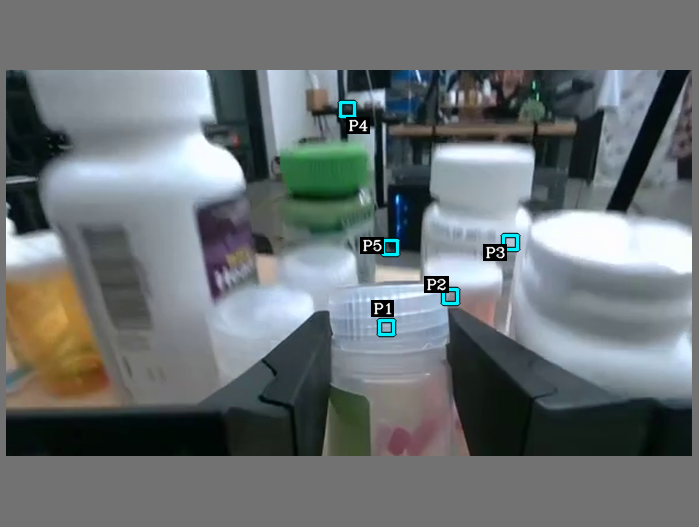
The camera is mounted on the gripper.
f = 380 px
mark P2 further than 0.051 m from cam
yes
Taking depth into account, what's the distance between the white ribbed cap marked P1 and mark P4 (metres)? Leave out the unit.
3.13
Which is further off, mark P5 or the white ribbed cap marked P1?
mark P5
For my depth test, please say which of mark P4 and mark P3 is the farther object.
mark P4
